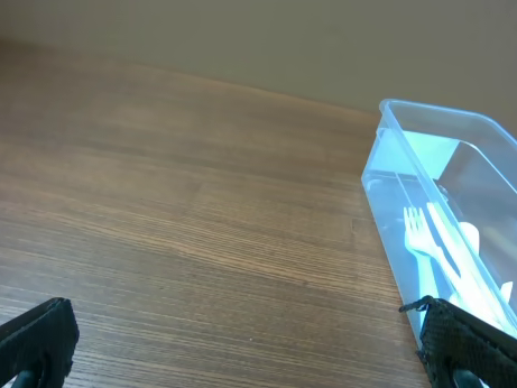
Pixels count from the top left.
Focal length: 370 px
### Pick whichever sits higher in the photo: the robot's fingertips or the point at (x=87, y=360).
The robot's fingertips.

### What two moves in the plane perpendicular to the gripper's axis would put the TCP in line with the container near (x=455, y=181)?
248 mm right / 114 mm down.

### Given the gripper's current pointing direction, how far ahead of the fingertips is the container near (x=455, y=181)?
Approx. 327 mm.

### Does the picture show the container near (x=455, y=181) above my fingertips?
Yes.

